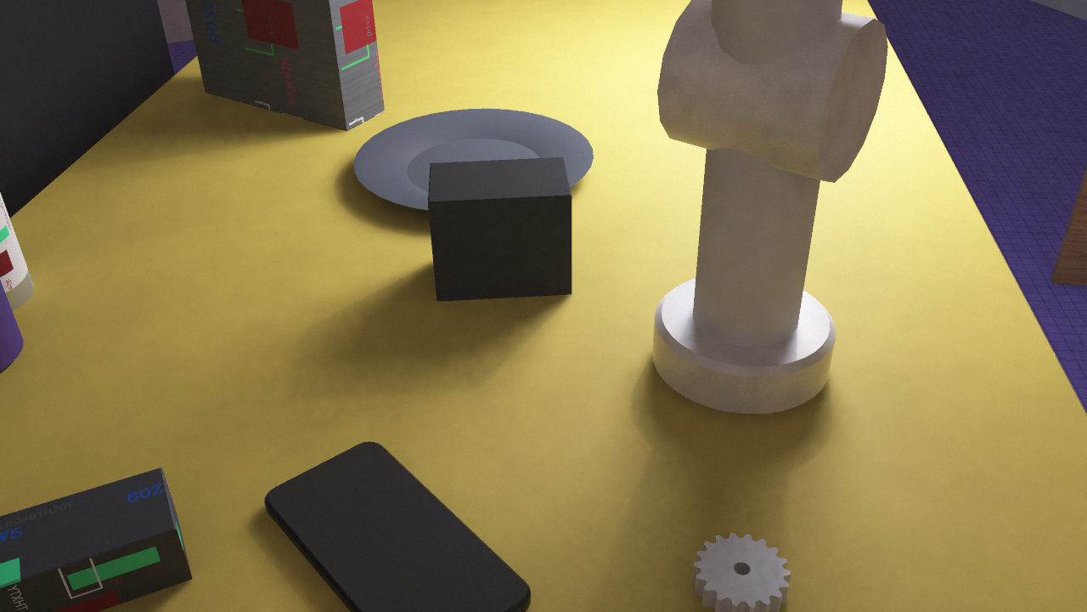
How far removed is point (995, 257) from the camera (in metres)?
0.709

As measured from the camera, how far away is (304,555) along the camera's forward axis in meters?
0.484

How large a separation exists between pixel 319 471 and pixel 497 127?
449 mm

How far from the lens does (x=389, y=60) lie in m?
1.066

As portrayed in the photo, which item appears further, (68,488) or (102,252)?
(102,252)

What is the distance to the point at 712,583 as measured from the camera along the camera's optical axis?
454 mm

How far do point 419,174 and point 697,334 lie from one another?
13.42 inches

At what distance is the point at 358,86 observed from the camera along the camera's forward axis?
2.976 ft

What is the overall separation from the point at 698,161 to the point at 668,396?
323 millimetres

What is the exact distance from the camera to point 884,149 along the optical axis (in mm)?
862

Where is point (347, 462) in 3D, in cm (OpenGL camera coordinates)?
(-10.5, -8.4, -53.0)

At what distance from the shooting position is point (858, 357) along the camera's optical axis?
0.614 meters

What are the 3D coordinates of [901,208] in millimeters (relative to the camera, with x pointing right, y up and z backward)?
(280, 76, -772)

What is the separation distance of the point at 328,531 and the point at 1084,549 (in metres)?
0.372

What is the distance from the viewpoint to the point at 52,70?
127.0cm

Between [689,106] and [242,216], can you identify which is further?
[242,216]

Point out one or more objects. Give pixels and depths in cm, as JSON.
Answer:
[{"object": "phone", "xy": [390, 540], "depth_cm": 48.4}, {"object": "box", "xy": [500, 229], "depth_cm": 64.5}]

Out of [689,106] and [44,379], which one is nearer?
[689,106]
